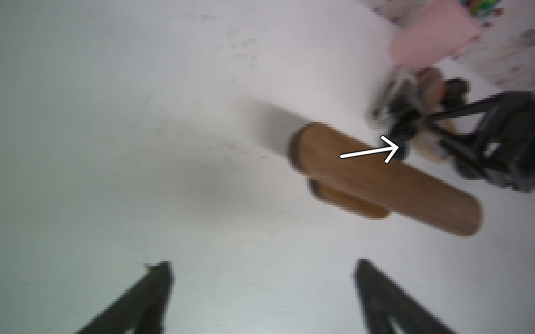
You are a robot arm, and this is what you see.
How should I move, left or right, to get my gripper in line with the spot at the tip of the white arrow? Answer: right
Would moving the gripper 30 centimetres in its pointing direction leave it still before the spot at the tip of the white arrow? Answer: no
